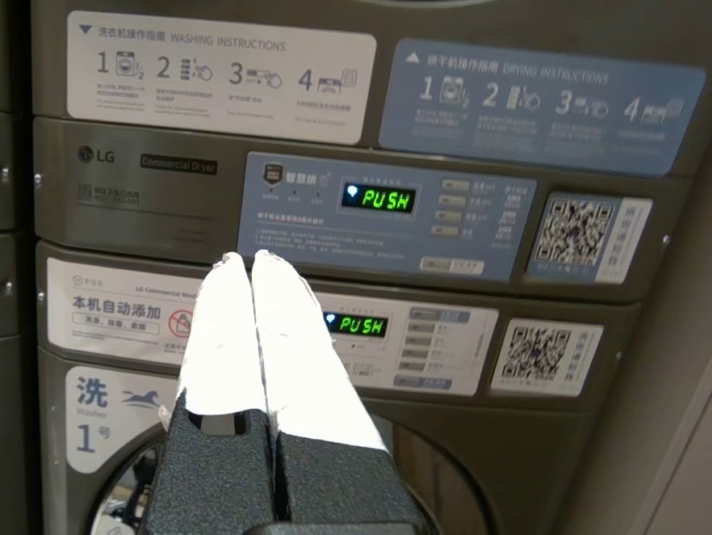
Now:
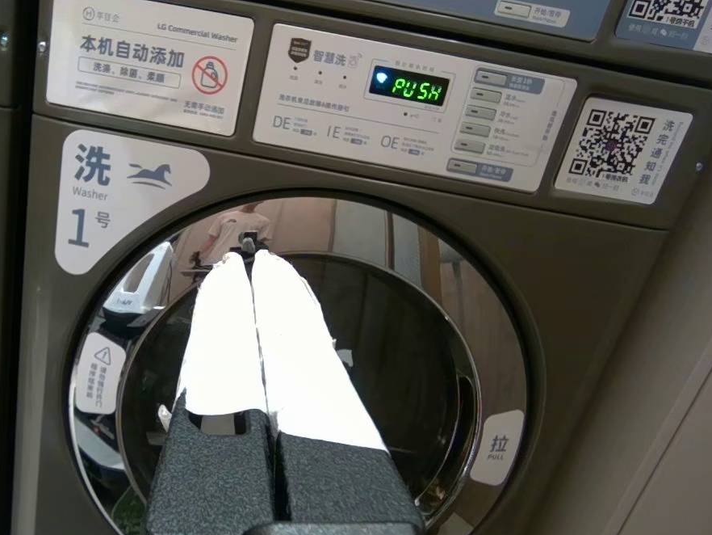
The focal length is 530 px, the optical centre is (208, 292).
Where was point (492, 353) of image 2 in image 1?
[453, 513]
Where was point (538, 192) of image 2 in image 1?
[476, 396]
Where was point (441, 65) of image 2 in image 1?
[379, 308]
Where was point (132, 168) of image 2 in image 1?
[125, 394]
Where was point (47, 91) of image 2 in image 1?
[48, 335]
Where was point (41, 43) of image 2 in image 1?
[40, 294]
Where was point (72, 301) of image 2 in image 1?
[84, 492]
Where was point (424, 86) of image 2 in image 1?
[367, 323]
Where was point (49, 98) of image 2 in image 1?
[51, 340]
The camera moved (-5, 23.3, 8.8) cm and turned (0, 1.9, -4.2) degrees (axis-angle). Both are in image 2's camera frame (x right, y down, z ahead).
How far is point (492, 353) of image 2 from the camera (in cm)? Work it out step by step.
Match in image 1: (453, 513)
Lens distortion: small
Corrected for the turn = (453, 513) rotated by (0, -1.9, 4.2) degrees = (416, 526)
Disparity in y = 526 - 353 = 173 px
Pixels from centre = 526 - 292 = 234 px
Depth = (focal length × move down - pixels from centre × move ahead) / disparity = (530 × 23.3 - 234 × 8.8) / 173 = (12349 - 2059.2) / 173 = 10289.8 / 173 = 59.5 cm
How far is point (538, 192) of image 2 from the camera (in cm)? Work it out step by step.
Match in image 1: (476, 396)
Lens distortion: small
Corrected for the turn = (476, 396) rotated by (0, -1.9, 4.2) degrees = (446, 413)
Disparity in y = 413 - 192 = 221 px
Pixels from centre = 413 - 292 = 121 px
Depth = (focal length × move down - pixels from centre × move ahead) / disparity = (530 × 23.3 - 121 × 8.8) / 221 = (12349 - 1064.8) / 221 = 11284.2 / 221 = 51.1 cm
